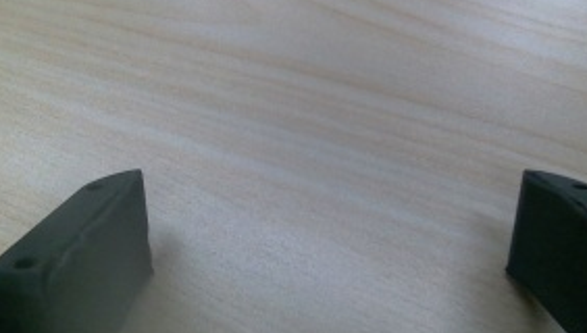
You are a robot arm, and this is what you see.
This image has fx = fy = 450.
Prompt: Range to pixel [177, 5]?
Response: 14.1 centimeters from the camera.

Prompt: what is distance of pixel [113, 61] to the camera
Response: About 13.1 centimeters.

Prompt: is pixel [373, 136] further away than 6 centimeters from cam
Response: yes

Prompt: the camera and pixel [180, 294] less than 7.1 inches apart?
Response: yes

